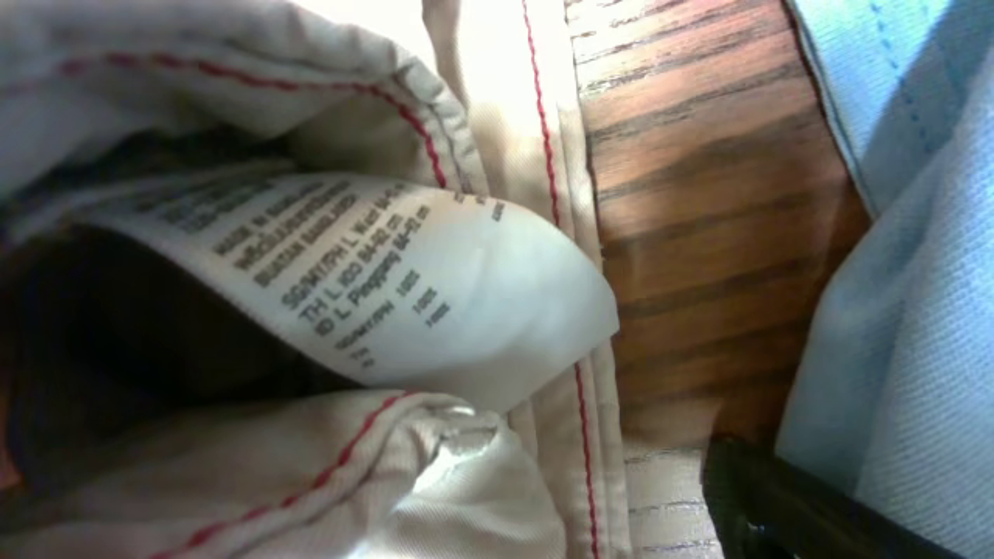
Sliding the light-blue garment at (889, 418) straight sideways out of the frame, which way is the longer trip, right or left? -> left
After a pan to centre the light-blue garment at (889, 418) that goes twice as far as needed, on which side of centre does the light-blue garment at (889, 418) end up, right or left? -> left
